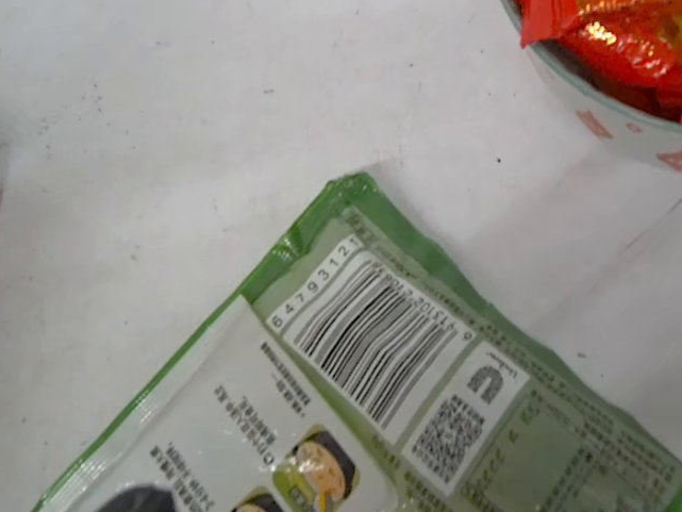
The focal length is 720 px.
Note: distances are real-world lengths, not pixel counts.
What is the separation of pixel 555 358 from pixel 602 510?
3.7 centimetres

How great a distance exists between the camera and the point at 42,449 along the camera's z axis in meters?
0.208

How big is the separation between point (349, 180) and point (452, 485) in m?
0.086

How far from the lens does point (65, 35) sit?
0.277 meters

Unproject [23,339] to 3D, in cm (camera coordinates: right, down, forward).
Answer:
(-8.0, 1.8, 22.5)

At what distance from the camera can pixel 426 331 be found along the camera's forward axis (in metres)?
0.180

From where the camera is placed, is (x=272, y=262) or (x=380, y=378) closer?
(x=380, y=378)

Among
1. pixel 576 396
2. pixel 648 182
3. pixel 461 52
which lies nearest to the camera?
pixel 576 396

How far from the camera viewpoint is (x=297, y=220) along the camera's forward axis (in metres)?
0.211

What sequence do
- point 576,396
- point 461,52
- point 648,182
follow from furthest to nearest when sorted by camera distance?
point 461,52
point 648,182
point 576,396

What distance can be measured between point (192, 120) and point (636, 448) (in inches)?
6.46

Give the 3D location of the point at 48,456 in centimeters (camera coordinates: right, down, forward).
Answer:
(-6.6, 4.2, 20.6)

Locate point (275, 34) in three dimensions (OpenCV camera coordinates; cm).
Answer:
(-2.2, -7.2, 25.3)

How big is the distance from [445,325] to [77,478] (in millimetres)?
88

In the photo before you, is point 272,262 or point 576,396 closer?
point 576,396

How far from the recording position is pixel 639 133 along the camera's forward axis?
0.146 m

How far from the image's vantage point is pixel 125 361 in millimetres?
212

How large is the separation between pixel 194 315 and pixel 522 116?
0.347 ft

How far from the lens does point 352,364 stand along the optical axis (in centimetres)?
18.3

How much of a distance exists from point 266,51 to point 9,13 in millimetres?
103

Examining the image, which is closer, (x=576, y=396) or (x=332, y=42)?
(x=576, y=396)

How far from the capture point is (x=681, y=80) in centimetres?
14.5

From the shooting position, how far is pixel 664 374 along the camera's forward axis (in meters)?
0.171
